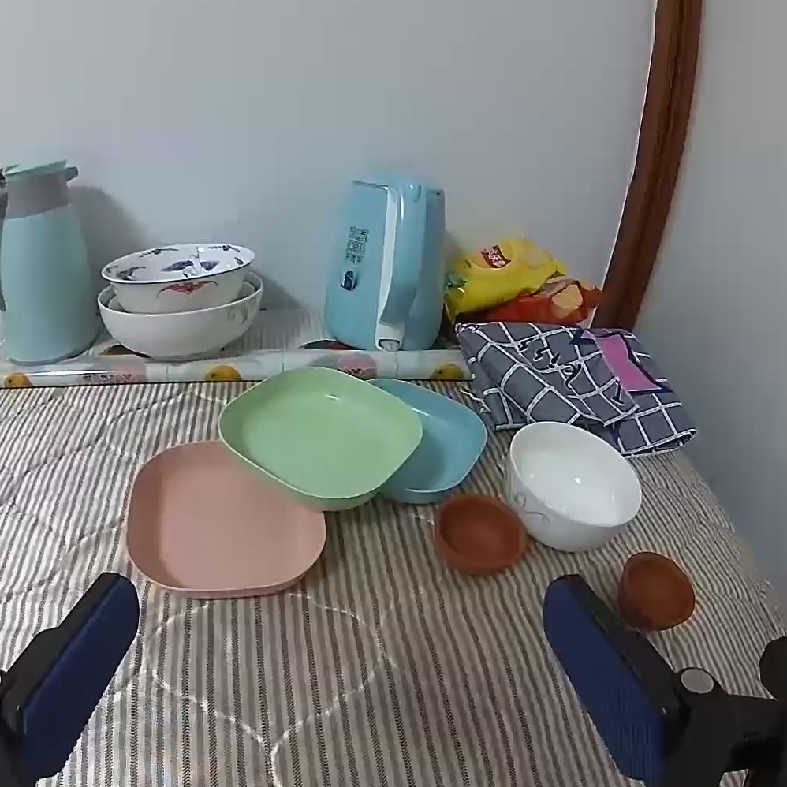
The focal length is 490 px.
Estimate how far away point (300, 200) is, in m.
0.588
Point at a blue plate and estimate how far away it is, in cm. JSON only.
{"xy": [453, 441], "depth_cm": 45.4}
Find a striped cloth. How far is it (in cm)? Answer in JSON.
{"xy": [378, 732], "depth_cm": 25.2}
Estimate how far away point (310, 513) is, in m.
0.354
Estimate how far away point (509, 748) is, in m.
0.244
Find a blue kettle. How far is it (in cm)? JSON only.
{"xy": [382, 302], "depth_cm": 51.6}
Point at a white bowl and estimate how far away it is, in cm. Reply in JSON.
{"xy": [576, 490], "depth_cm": 39.6}
